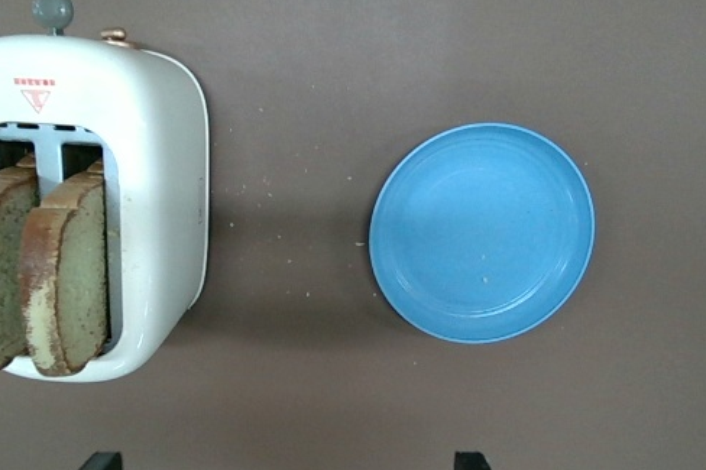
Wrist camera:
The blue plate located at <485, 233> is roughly 20.0 cm across.
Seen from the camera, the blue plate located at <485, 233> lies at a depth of 51.0 cm.
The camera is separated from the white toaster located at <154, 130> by 34.3 cm.
